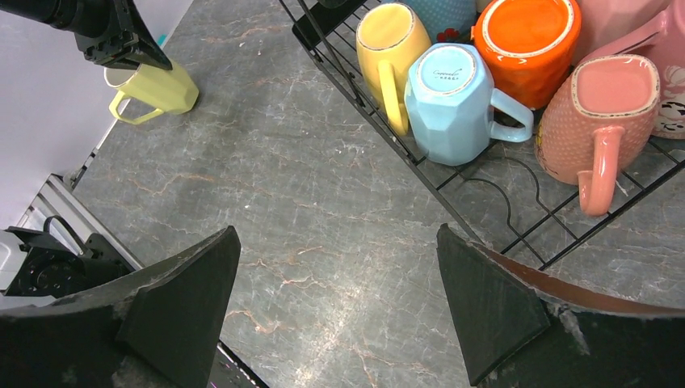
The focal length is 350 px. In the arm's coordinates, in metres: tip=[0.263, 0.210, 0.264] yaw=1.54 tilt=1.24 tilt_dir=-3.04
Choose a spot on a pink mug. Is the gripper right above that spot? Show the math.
Pink mug: at (598, 117)
Going straight down, the gripper lands at: (425, 282)
Offset right in the image ≈ 0.145 m
Offset up in the image ≈ 0.096 m
Image right, in the arm's axes = (cos(yaw), sin(yaw)) = (cos(1.54), sin(1.54)) = (0.031, 1.000)
Image up, in the arm's axes = (-sin(yaw), cos(yaw)) = (-1.000, 0.031)
Move = offset right * image right + offset up * image up = 0.145 * (0.031, 1.000) + 0.096 * (-1.000, 0.031) = (-0.092, 0.148) m
New position = tip + move = (0.263, 0.210) + (-0.092, 0.148) = (0.171, 0.358) m
Distance to move = sqrt((-0.092)^2 + 0.148^2) = 0.174 m
Lined up (within 0.02 m)? 0.174 >= 0.02, so no
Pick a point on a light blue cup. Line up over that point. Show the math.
Light blue cup: at (452, 96)
Going straight down, the gripper lands at: (425, 282)
Offset right in the image ≈ 0.052 m
Offset up in the image ≈ 0.131 m
Image right, in the arm's axes = (cos(yaw), sin(yaw)) = (cos(1.54), sin(1.54)) = (0.031, 1.000)
Image up, in the arm's axes = (-sin(yaw), cos(yaw)) = (-1.000, 0.031)
Move = offset right * image right + offset up * image up = 0.052 * (0.031, 1.000) + 0.131 * (-1.000, 0.031) = (-0.129, 0.056) m
New position = tip + move = (0.263, 0.210) + (-0.129, 0.056) = (0.134, 0.266) m
Distance to move = sqrt((-0.129)^2 + 0.056^2) = 0.141 m
Lined up already (within 0.02 m)? 0.141 >= 0.02, so no
